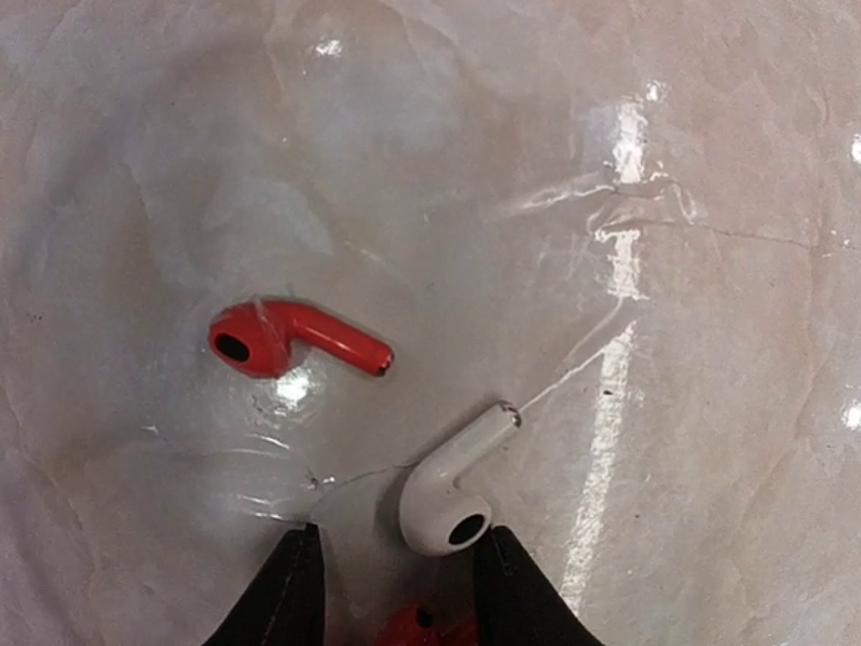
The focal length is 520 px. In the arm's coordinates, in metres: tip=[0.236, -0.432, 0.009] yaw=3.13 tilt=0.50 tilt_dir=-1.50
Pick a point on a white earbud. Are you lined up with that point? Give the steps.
White earbud: pixel (442, 519)
Spot straight below the gripper: (396, 546)
Gap right in the picture ≈ 0.009 m
Gap up in the picture ≈ 0.008 m
Picture right, in the arm's axes = (cos(yaw), sin(yaw)) = (cos(3.13), sin(3.13)) = (-1.000, 0.012)
Picture up, in the arm's axes = (-sin(yaw), cos(yaw)) = (-0.012, -1.000)
Move = gap right × picture right + gap up × picture up = 0.009 × (-1.000, 0.012) + 0.008 × (-0.012, -1.000) = (-0.009, -0.008) m
Target = tip + move = (0.236, -0.432) + (-0.009, -0.008) = (0.227, -0.440) m
Distance to move = √((-0.009)² + (-0.008)²) = 0.012 m
Lined up (within 0.02 m)? 0.012 < 0.02, so yes
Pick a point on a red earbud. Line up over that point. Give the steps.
Red earbud: pixel (251, 334)
Spot straight below the gripper: (396, 546)
Gap right in the picture ≈ -0.023 m
Gap up in the picture ≈ 0.044 m
Picture right, in the arm's axes = (cos(yaw), sin(yaw)) = (cos(3.13), sin(3.13)) = (-1.000, 0.012)
Picture up, in the arm's axes = (-sin(yaw), cos(yaw)) = (-0.012, -1.000)
Move = gap right × picture right + gap up × picture up = -0.023 × (-1.000, 0.012) + 0.044 × (-0.012, -1.000) = (0.022, -0.044) m
Target = tip + move = (0.236, -0.432) + (0.022, -0.044) = (0.258, -0.476) m
Distance to move = √(0.022² + (-0.044)²) = 0.049 m
Lined up to begin with (within 0.02 m)? 0.049 ≥ 0.02, so no
